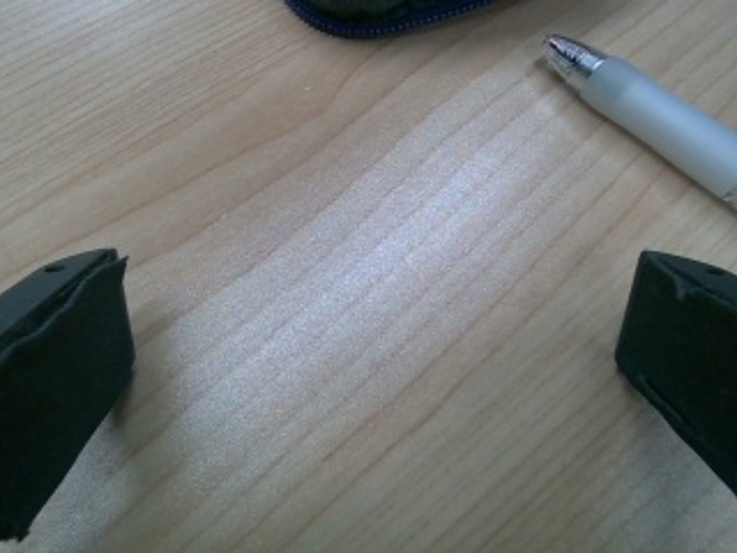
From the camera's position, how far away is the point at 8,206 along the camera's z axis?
4.17 inches

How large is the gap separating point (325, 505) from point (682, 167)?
0.344 ft

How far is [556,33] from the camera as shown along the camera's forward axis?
135 mm

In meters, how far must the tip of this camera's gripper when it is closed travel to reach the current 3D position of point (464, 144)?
0.038

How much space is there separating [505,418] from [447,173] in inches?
2.14

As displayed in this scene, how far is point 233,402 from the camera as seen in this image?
93 mm

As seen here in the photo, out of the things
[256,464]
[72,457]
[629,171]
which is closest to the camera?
[72,457]

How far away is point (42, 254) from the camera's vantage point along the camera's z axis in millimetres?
102

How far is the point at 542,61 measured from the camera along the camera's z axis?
130mm

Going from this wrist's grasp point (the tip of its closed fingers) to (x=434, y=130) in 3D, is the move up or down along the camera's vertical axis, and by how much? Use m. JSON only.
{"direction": "up", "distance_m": 0.037}

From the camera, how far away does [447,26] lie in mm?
133

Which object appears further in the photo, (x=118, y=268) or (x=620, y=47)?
(x=620, y=47)

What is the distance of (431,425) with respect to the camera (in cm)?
9.4

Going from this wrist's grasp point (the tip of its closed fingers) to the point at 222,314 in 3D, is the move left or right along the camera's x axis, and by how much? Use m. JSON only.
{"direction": "left", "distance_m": 0.034}

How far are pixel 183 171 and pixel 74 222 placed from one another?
1.01 inches

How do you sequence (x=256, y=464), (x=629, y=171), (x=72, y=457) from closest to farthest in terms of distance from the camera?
1. (x=72, y=457)
2. (x=256, y=464)
3. (x=629, y=171)

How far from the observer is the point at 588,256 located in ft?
0.357

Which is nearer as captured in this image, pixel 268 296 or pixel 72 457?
pixel 72 457

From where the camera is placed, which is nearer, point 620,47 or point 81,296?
point 81,296

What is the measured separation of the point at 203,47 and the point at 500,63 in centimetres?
7.6

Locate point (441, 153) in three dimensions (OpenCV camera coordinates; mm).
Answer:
(17, -29, 117)

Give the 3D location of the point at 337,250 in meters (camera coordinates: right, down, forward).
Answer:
(-0.007, -0.006, 0.106)

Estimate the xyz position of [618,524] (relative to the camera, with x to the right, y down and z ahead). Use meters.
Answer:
(0.044, 0.043, 0.089)

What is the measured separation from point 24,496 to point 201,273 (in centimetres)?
5.2

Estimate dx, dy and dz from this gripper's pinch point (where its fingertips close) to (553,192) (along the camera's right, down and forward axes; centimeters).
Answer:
(3.8, -2.1, 0.3)

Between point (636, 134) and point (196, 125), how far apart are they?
10.3 cm

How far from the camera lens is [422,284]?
104 millimetres
